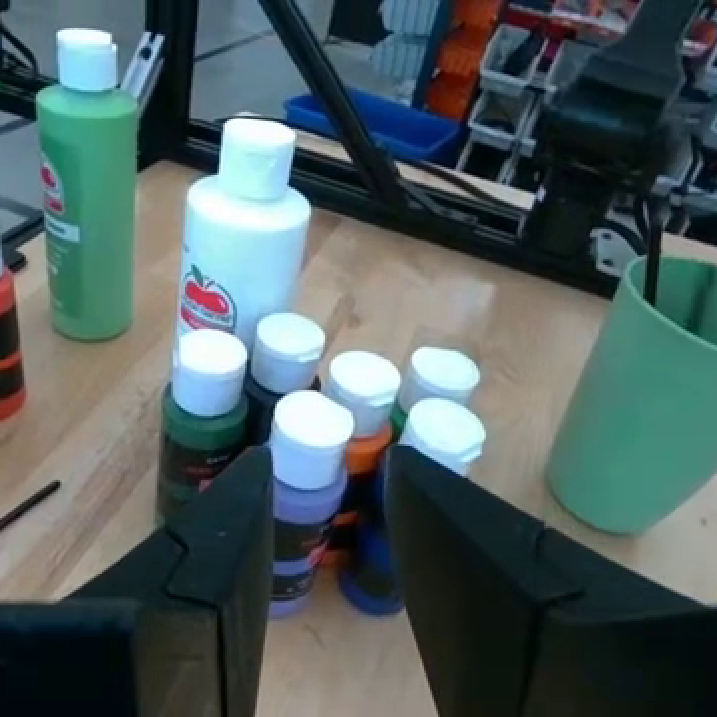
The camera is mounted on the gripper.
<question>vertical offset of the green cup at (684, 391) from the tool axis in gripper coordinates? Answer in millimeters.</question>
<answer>Down: 50 mm</answer>
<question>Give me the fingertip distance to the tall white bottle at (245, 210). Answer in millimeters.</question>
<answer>153 mm</answer>
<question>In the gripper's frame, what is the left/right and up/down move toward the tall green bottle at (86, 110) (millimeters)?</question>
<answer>Left: 95 mm; up: 60 mm</answer>
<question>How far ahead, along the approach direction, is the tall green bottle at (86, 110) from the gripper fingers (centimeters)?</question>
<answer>23.2 cm</answer>
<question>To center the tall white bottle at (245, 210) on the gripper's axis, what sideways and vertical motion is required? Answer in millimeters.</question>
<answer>Left: 18 mm; up: 24 mm</answer>
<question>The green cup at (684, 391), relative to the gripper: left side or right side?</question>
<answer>Right</answer>
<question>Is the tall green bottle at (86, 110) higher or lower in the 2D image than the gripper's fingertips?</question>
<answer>Higher</answer>
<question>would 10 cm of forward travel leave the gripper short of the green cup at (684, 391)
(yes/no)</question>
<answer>Yes</answer>
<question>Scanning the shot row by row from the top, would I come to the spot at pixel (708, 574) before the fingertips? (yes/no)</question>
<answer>No</answer>
